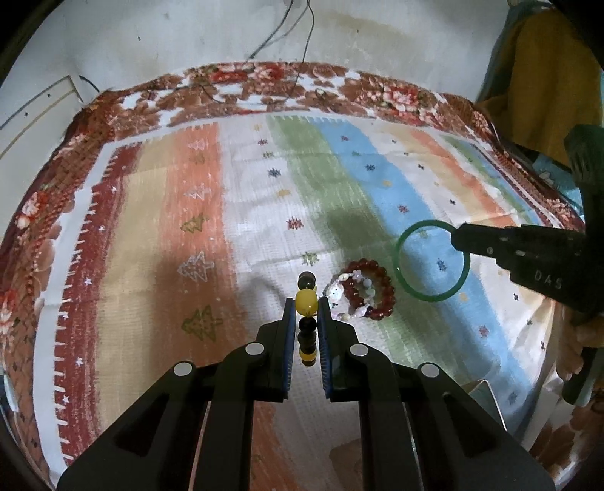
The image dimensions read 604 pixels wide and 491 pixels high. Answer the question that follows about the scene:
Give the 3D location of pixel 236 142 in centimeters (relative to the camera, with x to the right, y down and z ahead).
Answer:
(-14.0, -21.5, 41.6)

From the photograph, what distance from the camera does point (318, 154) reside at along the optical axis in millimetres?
424

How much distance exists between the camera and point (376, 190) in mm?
381

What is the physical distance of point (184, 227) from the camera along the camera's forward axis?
0.906 ft

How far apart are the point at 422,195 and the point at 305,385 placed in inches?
15.13

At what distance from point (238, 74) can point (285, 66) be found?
0.186 metres

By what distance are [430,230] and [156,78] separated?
102.2cm

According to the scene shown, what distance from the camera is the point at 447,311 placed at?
25.5 centimetres

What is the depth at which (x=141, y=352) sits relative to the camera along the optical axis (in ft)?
0.570

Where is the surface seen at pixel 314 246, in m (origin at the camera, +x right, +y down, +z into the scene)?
(0.011, -0.004, 0.291)

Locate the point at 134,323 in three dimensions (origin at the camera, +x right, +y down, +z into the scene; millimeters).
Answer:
(-183, 80, 190)

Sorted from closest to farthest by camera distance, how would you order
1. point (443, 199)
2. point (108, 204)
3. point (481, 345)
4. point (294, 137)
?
point (481, 345), point (108, 204), point (443, 199), point (294, 137)

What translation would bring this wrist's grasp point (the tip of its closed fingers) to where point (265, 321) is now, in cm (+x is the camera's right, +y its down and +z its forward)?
(-4.0, 3.7, 9.1)

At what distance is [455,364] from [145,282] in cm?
37.8

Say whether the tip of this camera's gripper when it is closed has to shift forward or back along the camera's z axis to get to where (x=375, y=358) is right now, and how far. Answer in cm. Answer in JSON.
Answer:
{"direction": "back", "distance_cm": 6.2}

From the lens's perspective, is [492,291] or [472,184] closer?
[492,291]

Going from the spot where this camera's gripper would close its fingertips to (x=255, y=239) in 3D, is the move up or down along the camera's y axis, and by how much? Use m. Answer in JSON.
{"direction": "up", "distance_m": 0.047}

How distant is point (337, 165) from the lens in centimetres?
41.1

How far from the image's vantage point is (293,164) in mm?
391

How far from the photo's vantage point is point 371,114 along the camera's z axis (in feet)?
2.105

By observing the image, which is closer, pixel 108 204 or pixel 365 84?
pixel 108 204

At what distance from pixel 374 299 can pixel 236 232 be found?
0.611ft

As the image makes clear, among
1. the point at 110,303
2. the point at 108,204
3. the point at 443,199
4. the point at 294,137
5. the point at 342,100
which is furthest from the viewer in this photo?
the point at 342,100

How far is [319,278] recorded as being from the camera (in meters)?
0.263

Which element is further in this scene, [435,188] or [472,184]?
[472,184]

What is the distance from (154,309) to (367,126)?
2.090 feet

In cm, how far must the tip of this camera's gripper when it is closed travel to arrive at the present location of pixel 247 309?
11.7
